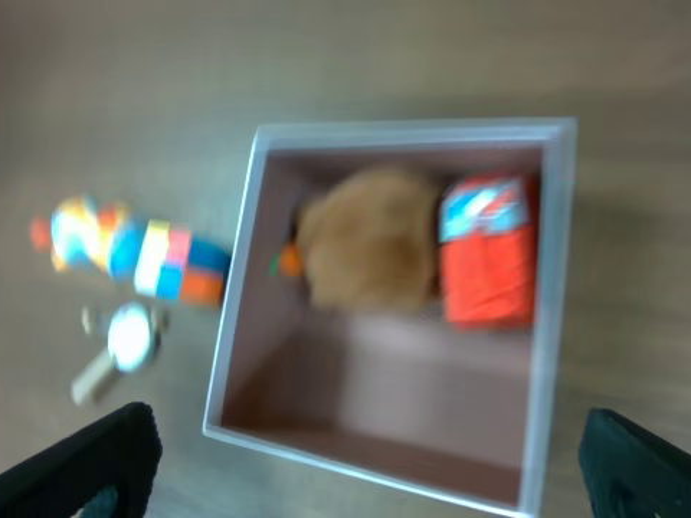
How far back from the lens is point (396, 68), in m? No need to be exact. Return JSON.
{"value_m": 0.39}
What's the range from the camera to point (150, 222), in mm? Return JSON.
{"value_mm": 468}
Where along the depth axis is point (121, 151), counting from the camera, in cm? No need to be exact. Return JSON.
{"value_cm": 51}
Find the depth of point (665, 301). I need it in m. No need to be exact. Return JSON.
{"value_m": 0.28}
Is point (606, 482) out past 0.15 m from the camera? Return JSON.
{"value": false}
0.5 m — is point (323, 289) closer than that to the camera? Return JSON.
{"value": true}
